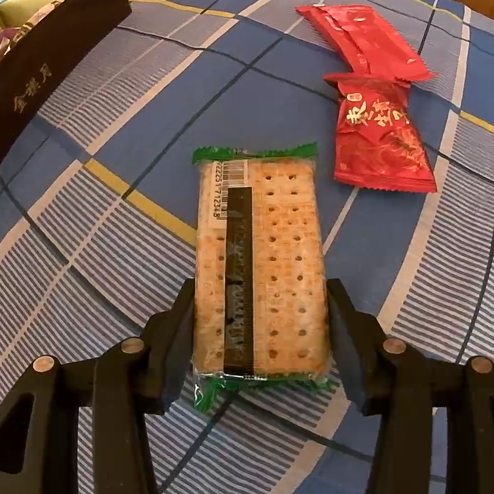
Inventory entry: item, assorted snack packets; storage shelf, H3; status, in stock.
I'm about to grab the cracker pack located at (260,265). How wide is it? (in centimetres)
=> Roughly 4.6 centimetres
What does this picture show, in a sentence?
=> It shows a gripper positioned around a wrapped pack of crackers on a blue plaid cloth, with red packets nearby.
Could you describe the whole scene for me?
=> A clear-wrapped pack of crackers with green ends lies on a blue plaid cloth, between two black gripper fingers. Two shiny red wrapped packets sit near the top right, and part of a dark box or bag with gold characters shows at the top left.
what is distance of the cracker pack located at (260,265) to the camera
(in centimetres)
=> Roughly 10.7 centimetres
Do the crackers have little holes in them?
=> Yes, rows of them.
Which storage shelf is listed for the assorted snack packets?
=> Shelf H3
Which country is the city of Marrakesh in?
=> Marrakesh is in Morocco.
